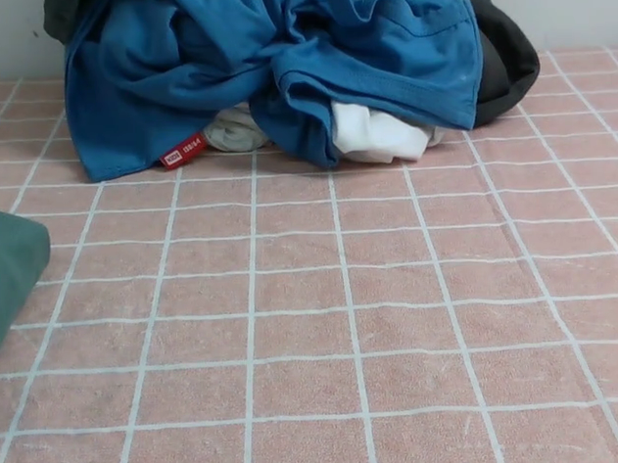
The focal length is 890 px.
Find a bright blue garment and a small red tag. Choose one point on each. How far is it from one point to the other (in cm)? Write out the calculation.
Bright blue garment: pixel (275, 44), depth ≈ 55.1 cm
Small red tag: pixel (183, 152), depth ≈ 58.1 cm
Difference across the image ≈ 8.6 cm
Depth difference = 58.1 - 55.1 = 3.0 cm
Distance = sqrt(difference across the image^2 + depth difference^2) = sqrt(8.6^2 + 3.0^2) = 9.1 cm
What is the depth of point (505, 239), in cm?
49.2
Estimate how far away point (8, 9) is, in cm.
71.9
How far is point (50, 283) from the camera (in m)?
0.47
